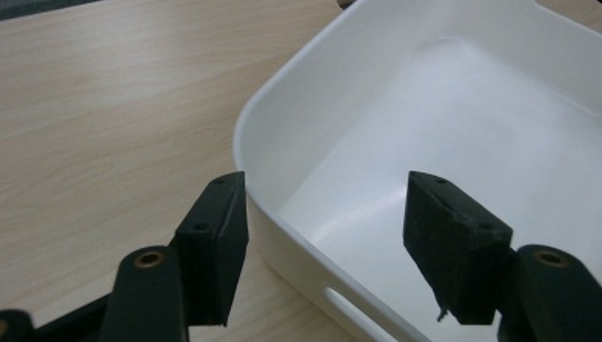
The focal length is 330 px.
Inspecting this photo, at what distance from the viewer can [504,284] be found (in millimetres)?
70

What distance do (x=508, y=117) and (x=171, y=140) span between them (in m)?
0.263

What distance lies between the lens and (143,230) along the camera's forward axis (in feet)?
0.636

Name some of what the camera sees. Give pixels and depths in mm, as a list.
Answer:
- white bin [465, 142]: 255 mm

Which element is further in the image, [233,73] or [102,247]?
[233,73]

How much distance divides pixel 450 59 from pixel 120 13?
28.8cm

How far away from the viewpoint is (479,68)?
295 millimetres

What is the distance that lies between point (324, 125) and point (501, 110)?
0.158 meters

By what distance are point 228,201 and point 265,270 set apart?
0.386 ft

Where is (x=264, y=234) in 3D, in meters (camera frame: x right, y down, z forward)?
(-0.017, 0.030, 0.156)

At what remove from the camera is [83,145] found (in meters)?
0.216

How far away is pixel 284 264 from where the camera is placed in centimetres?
16.9

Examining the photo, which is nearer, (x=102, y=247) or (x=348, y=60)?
(x=102, y=247)

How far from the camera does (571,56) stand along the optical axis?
0.272m

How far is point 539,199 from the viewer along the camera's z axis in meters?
0.238

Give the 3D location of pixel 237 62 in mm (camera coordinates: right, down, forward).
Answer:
(-51, -87, 268)

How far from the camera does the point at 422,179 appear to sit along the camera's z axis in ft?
0.310

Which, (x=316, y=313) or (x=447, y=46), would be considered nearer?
(x=316, y=313)
